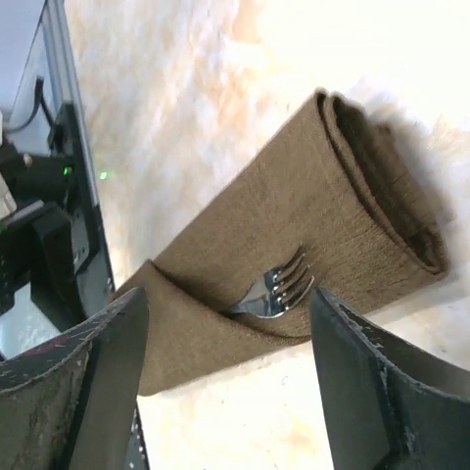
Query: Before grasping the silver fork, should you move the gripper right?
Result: yes
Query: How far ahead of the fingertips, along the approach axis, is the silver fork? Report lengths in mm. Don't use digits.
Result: twenty-six millimetres
